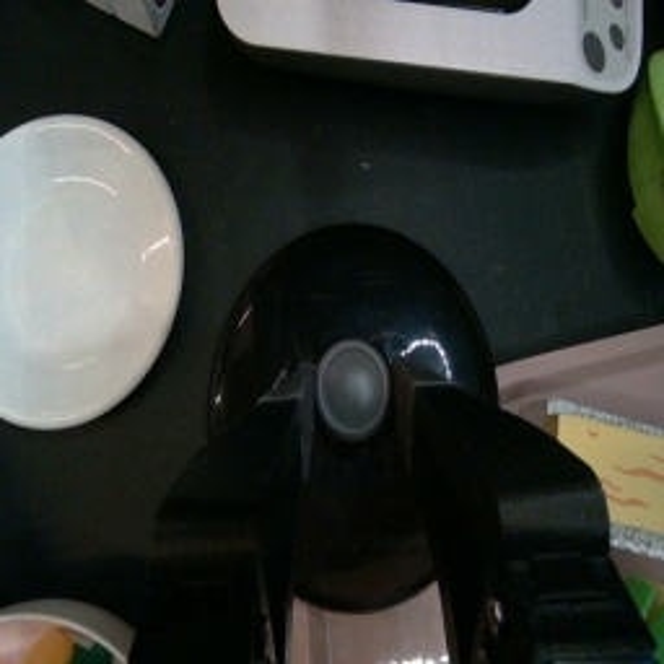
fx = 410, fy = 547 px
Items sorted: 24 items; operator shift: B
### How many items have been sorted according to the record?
24 items

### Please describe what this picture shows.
A black gripper is positioned around the grey knob of a round, glossy black lid on a dark surface, with a white plate, a white appliance-like object and several colourful items nearby.

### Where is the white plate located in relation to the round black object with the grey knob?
To its left

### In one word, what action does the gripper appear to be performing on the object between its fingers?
Grasping

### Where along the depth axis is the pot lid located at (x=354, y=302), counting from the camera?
15.8 cm

